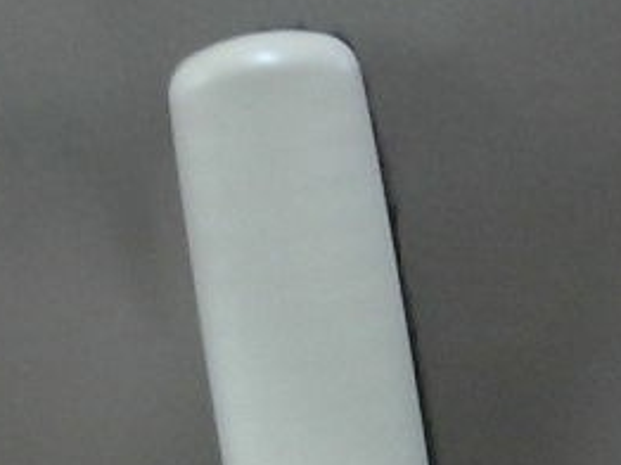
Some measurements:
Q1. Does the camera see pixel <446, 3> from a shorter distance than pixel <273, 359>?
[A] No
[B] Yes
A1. [A] No

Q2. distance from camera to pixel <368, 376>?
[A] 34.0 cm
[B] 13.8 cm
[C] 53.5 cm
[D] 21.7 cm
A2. [D] 21.7 cm

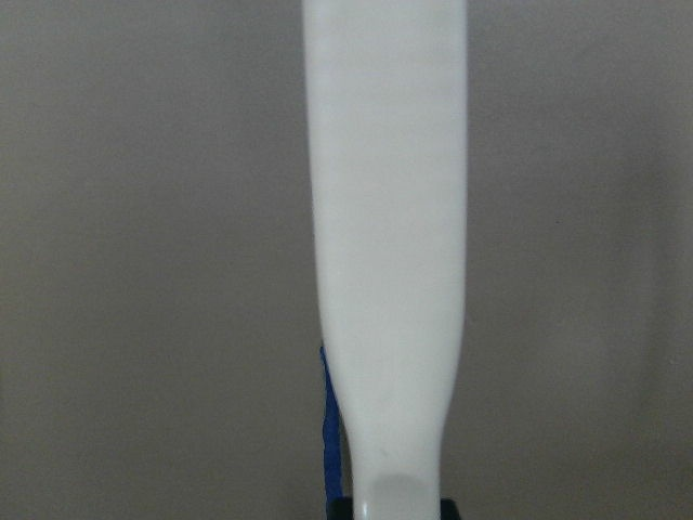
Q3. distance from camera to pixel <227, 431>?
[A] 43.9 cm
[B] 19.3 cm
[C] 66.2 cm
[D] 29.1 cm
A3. [D] 29.1 cm

